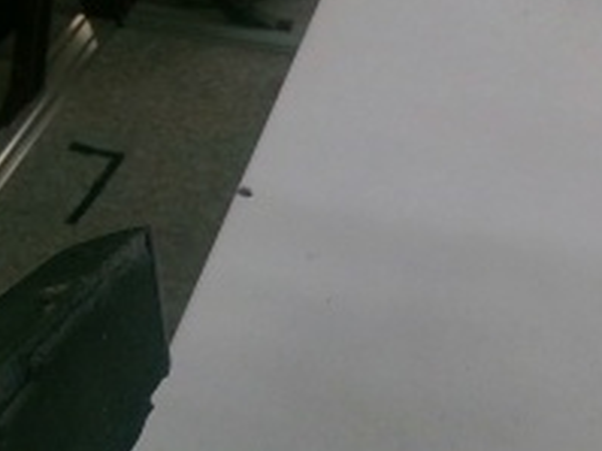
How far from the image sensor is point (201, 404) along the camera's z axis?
0.155 metres

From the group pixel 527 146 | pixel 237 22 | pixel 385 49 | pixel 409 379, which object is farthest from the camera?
pixel 237 22

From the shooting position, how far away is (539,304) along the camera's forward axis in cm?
16.9

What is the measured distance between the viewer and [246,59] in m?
1.380

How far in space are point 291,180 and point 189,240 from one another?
2.908 ft

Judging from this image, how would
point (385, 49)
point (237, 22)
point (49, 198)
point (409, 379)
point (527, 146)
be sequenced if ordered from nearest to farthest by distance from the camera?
point (409, 379) → point (527, 146) → point (385, 49) → point (49, 198) → point (237, 22)

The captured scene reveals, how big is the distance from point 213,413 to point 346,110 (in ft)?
0.367

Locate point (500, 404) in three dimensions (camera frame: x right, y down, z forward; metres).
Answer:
(0.048, 0.043, 0.151)

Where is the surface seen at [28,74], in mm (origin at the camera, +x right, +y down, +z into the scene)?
(-478, -270, 1271)

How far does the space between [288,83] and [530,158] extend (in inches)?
3.41

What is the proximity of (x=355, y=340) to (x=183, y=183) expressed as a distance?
101.7 cm

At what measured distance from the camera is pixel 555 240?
0.183 metres

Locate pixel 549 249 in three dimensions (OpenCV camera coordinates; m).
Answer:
(0.071, 0.007, 0.181)

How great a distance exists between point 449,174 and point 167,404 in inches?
4.15

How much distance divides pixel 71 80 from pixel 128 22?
0.698 feet

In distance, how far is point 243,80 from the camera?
133.7cm

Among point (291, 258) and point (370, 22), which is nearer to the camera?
point (291, 258)

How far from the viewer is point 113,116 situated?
1.275m

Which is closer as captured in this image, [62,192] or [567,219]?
[567,219]

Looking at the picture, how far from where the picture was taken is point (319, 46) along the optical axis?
24.5 centimetres

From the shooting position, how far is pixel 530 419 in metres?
0.148

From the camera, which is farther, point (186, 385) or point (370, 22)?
point (370, 22)

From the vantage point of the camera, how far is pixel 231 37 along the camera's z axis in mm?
1433
